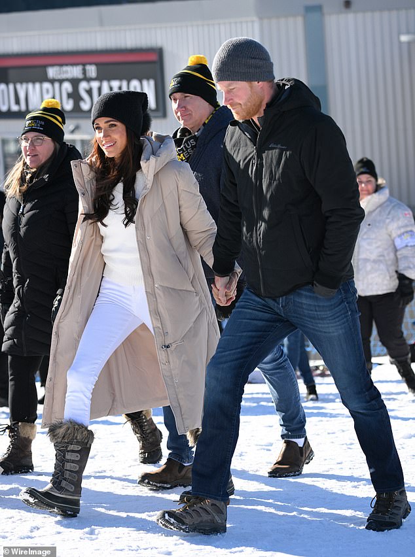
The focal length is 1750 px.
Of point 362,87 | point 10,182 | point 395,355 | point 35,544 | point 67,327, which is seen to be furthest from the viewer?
point 362,87

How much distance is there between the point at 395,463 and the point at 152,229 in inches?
64.5

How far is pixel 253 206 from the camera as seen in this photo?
6544 mm

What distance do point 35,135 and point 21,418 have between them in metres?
1.46

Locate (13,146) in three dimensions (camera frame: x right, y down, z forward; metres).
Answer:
(-3.88, -2.64, 35.10)

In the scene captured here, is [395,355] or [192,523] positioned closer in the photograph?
[192,523]

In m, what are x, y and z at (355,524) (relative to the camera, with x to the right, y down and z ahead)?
(0.56, 0.94, 6.67)

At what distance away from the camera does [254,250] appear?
259 inches

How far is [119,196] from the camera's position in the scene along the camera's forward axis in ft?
25.2

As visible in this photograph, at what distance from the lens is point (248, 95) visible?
6441 mm

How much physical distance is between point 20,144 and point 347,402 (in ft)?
11.2

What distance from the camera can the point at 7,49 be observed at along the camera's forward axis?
34.4 m

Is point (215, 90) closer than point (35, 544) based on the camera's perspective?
No

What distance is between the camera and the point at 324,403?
42.2ft

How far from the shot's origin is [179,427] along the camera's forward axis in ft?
24.7

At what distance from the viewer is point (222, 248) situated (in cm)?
720

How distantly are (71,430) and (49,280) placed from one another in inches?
70.8

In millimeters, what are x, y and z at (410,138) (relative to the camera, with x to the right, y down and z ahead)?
(3682, -2532, 31786)

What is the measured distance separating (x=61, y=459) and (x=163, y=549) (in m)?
1.11

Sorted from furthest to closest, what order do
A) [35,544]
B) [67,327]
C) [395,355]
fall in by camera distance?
[395,355]
[67,327]
[35,544]

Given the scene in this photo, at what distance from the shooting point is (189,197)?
7732mm

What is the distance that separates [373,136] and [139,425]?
23.0 meters

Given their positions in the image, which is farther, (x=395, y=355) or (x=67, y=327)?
(x=395, y=355)
